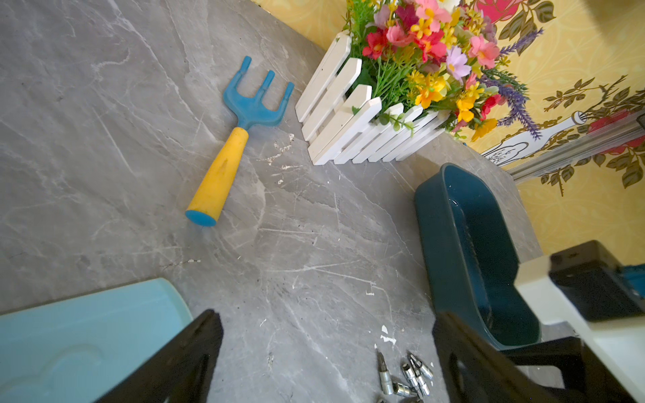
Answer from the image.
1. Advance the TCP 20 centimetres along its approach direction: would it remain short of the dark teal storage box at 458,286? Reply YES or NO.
NO
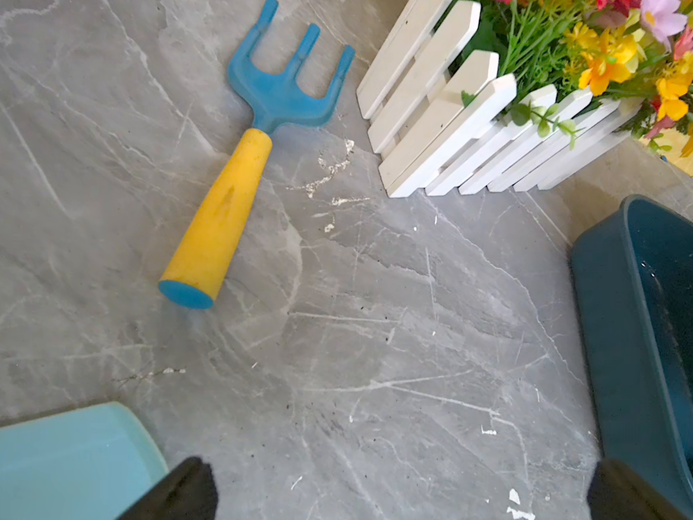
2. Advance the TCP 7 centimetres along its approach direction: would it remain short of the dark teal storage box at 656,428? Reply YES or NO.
YES
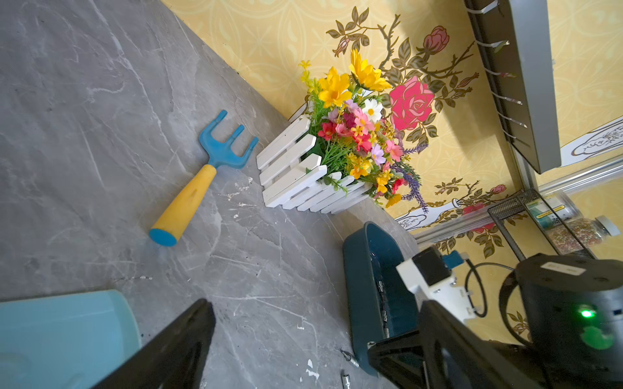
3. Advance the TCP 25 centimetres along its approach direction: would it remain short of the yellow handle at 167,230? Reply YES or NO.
NO
